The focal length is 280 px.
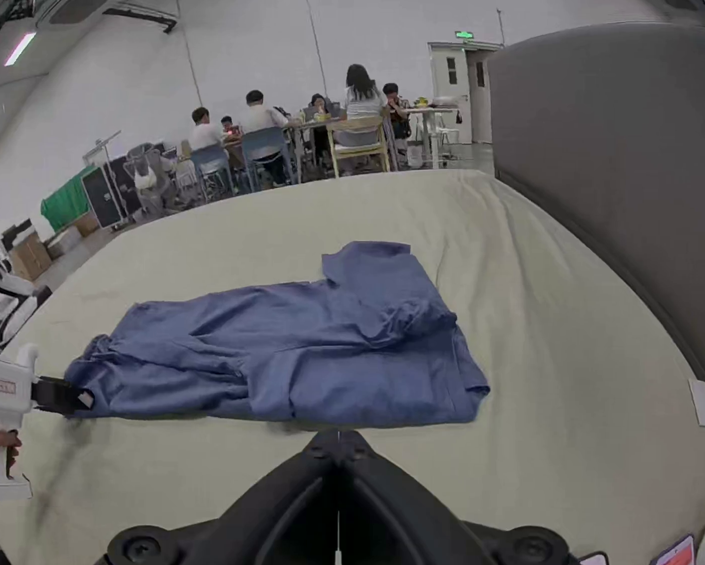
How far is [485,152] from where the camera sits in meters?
4.599

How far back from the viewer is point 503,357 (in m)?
0.314

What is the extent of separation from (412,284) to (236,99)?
6232 mm

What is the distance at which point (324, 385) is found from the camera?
0.303 metres

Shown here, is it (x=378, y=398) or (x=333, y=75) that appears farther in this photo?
(x=333, y=75)

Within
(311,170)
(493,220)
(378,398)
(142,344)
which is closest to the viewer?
(378,398)

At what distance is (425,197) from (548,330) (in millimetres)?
584

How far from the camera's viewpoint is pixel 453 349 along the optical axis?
32.0cm

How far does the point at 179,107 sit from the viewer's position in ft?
15.510

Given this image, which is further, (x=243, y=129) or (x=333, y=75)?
(x=333, y=75)

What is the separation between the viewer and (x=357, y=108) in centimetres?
237.7

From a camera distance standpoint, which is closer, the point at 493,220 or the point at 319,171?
the point at 493,220

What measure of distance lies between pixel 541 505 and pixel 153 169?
13.501ft

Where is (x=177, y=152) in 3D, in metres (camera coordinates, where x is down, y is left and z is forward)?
(-2.133, 2.690, 3.673)

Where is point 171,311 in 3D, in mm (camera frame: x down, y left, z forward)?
(49, 353, 481)

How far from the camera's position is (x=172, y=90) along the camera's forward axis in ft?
14.703

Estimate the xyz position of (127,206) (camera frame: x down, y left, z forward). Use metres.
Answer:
(-1.549, 4.103, 4.071)

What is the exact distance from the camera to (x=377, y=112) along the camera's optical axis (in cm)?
243.9

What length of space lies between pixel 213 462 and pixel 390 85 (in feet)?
14.427

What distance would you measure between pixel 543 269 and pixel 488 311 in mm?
184

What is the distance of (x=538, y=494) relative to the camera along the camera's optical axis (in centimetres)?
17.2

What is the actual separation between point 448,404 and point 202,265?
0.646m

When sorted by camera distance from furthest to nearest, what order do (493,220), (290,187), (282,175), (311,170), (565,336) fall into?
(311,170), (282,175), (290,187), (493,220), (565,336)
